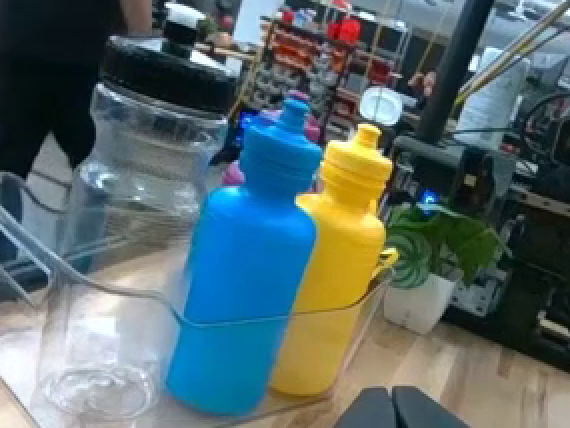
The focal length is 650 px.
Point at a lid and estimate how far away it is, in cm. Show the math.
Pixel: (153, 73)
Edges: (105, 58), (233, 97)
Span in pixels = √((233 - 105)² + (97 - 58)²) = 134 px
Actual span ≈ 6.3 cm
Distance from the camera = focal length × actual span / span in pixels = 650 × 6.3 / 134 = 30.6 cm
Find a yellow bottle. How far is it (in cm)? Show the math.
Pixel: (339, 209)
Edges: (315, 392), (354, 137)
Span in pixels = √((354 - 315)² + (392 - 137)²) = 258 px
Actual span ≈ 18.3 cm
Distance from the camera = focal length × actual span / span in pixels = 650 × 18.3 / 258 = 46.1 cm
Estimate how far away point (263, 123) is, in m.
0.38
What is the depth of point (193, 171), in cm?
33.3
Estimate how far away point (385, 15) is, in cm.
402.2
